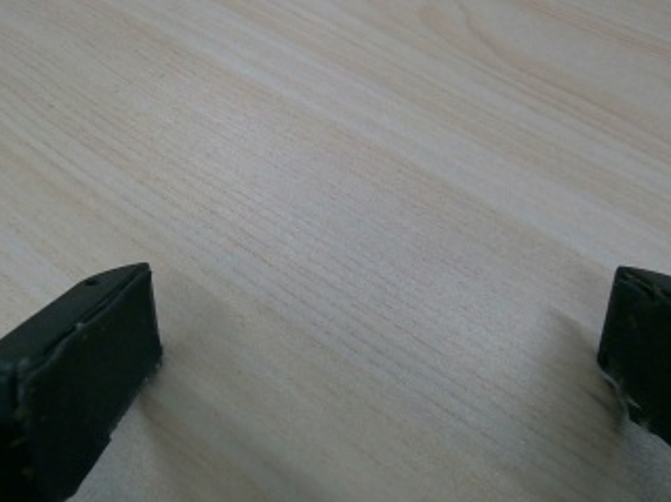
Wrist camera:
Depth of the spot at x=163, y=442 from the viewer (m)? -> 0.096 metres
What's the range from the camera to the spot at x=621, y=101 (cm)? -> 13.5 centimetres
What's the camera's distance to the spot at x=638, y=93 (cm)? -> 13.6 centimetres
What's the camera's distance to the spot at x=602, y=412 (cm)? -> 9.9 centimetres
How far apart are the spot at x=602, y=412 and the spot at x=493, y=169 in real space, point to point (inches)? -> 2.6 inches
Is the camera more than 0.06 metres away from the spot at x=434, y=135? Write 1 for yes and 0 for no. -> 1
